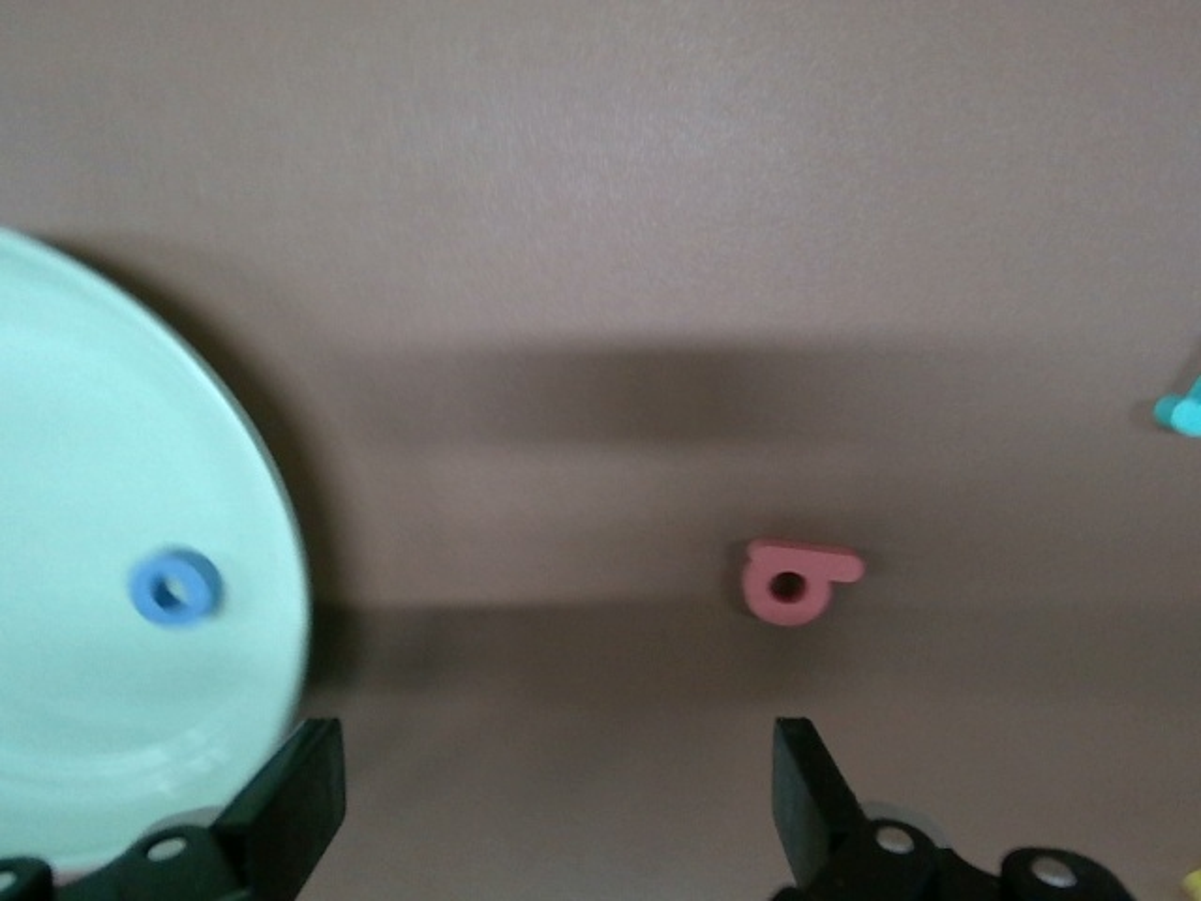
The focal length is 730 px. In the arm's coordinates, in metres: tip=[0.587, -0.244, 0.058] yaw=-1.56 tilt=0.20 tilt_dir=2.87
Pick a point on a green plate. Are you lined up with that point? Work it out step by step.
Green plate: pixel (94, 753)
Going straight down, the gripper lands at: (584, 600)
Error right in the picture ≈ -0.164 m
Error up in the picture ≈ -0.052 m
Picture right, in the arm's axes = (cos(yaw), sin(yaw)) = (cos(-1.56), sin(-1.56)) = (0.011, -1.000)
Picture up, in the arm's axes = (-sin(yaw), cos(yaw)) = (1.000, 0.011)
Move = error right * picture right + error up * picture up = -0.164 * (0.011, -1.000) + (-0.052) * (1.000, 0.011) = (-0.054, 0.163) m
Goal = tip + move = (0.587, -0.244) + (-0.054, 0.163) = (0.533, -0.081) m
Distance to move = sqrt((-0.054)^2 + 0.163^2) = 0.172 m
Lined up (within 0.02 m)? 0.172 >= 0.02, so no
